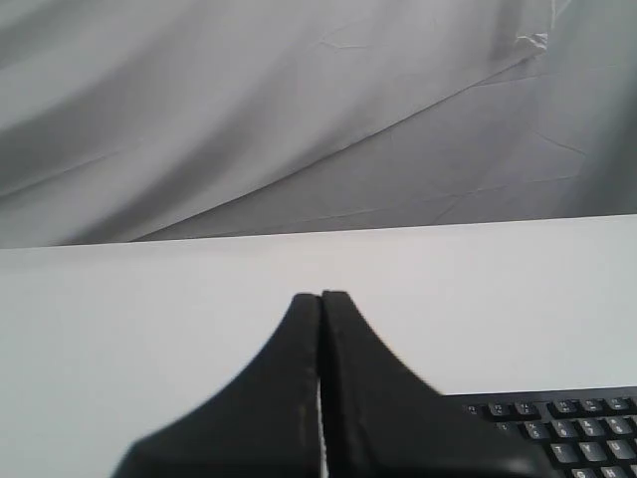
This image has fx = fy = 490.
**What's the distance from my viewpoint to the keyboard at (572, 429) in centimeters? Number only.**
22.6

